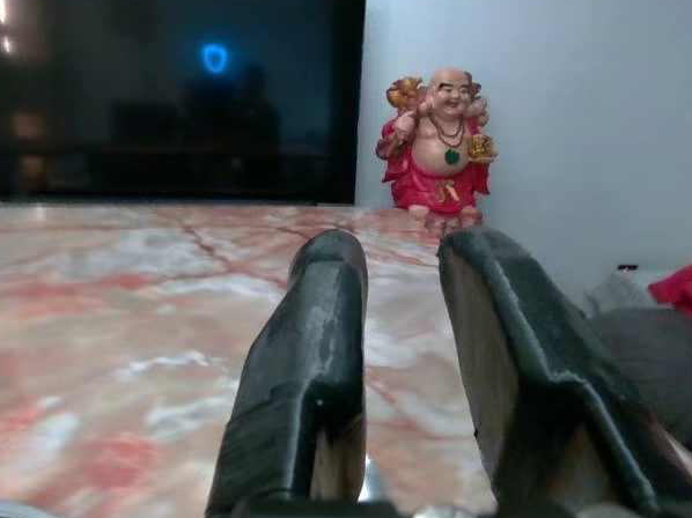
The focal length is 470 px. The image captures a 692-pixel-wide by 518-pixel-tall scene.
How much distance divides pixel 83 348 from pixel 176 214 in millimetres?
470

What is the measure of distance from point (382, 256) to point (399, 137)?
1.986 feet

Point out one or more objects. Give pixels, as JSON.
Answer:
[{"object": "white wall", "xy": [551, 115]}]

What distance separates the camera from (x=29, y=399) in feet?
1.053

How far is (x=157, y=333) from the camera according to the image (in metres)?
0.416

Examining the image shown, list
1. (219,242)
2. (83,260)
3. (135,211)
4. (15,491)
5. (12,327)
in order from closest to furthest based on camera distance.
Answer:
(15,491), (12,327), (83,260), (219,242), (135,211)

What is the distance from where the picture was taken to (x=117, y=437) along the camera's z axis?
0.947 feet

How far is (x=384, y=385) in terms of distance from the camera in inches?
14.10

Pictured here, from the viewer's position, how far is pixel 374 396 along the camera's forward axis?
345 millimetres

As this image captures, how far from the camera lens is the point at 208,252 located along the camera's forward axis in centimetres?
64.4

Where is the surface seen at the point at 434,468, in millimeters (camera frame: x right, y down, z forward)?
(53, 127, 283)

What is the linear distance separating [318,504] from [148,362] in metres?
0.355

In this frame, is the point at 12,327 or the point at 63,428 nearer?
the point at 63,428

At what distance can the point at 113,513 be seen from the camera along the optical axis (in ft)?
0.777

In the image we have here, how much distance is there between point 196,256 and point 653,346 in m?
0.800

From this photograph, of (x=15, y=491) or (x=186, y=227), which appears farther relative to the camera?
(x=186, y=227)

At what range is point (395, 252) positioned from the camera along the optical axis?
0.682 meters

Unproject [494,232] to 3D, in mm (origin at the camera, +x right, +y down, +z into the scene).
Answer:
(27, -5, 86)
